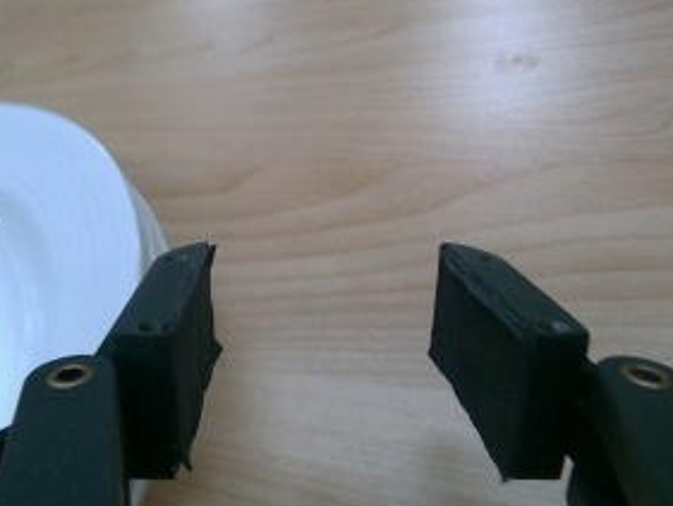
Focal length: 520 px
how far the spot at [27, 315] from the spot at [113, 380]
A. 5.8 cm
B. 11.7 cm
B
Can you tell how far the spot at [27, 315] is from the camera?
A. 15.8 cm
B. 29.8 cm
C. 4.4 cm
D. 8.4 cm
A
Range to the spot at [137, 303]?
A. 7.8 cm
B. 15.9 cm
A
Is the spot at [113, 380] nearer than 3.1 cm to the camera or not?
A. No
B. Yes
A
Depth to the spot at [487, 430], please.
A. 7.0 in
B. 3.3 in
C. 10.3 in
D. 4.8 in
B
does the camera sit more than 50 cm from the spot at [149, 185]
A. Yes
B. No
B
